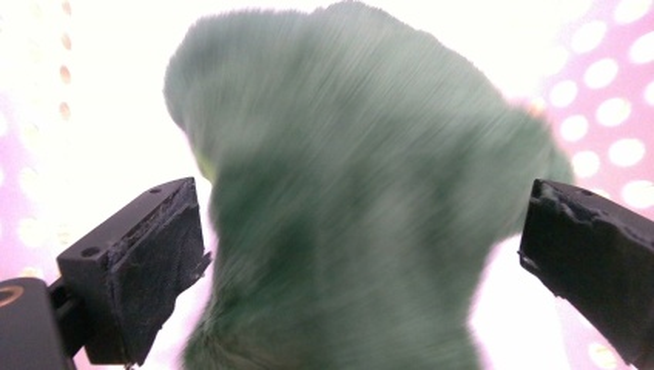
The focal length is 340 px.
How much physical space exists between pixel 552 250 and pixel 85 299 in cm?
10.1

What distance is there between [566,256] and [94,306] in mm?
100

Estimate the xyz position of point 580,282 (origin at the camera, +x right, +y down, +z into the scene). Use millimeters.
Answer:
(57, 22, 75)

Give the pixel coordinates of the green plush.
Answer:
(363, 201)

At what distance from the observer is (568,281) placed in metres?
0.078

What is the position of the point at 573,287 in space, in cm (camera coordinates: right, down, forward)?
(5.7, 2.4, 7.7)

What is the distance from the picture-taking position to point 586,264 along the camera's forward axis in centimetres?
7.3

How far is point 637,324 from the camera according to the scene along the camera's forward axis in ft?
0.208

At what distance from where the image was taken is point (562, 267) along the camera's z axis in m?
0.080

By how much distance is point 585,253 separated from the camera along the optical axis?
0.073m

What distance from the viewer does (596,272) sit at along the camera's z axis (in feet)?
0.232

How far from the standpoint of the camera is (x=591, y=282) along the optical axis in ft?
0.237

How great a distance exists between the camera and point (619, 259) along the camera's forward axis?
6.6 cm
